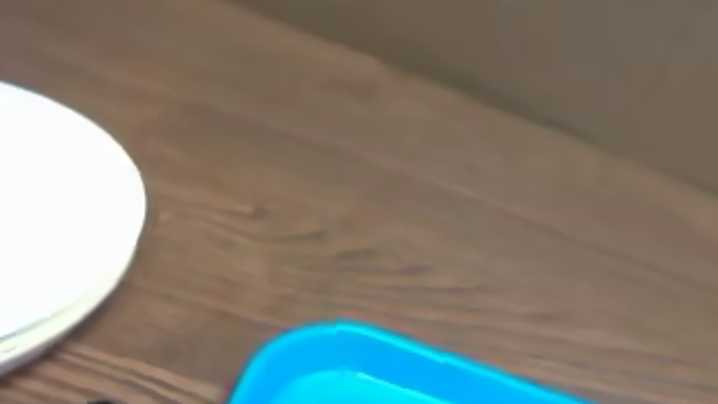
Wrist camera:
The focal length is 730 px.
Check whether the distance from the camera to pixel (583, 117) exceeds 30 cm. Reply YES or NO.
YES
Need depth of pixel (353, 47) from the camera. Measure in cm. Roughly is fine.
60
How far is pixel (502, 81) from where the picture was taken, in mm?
593
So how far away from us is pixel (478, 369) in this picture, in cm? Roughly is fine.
32
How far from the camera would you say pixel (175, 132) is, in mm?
432
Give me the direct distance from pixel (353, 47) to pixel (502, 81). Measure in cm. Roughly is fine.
13
